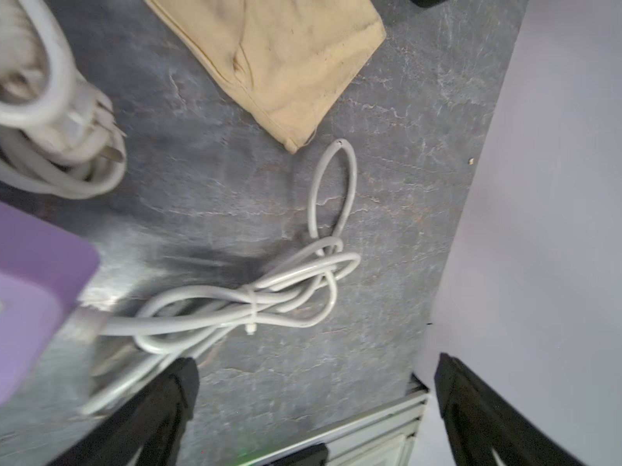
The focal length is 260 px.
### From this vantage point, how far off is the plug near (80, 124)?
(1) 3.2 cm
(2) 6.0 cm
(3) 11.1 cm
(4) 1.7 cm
(3) 11.1 cm

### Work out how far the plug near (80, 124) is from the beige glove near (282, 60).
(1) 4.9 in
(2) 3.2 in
(1) 4.9 in

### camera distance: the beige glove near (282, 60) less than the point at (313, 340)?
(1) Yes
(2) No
(1) Yes

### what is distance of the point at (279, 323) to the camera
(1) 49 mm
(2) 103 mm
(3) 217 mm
(3) 217 mm

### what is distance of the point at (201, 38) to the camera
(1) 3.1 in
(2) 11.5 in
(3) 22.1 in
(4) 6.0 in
(4) 6.0 in

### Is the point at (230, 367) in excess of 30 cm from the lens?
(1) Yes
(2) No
(2) No

